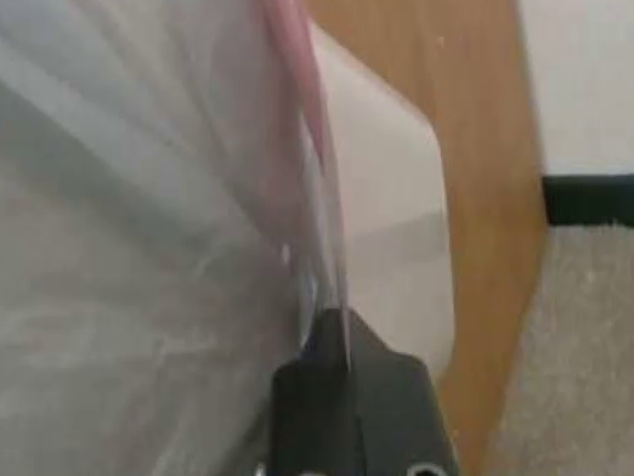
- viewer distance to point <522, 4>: 64.4 centimetres.
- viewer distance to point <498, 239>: 62.6 centimetres.
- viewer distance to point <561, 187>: 72.6 centimetres.
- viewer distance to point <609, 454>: 55.0 centimetres.
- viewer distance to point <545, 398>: 60.9 centimetres.
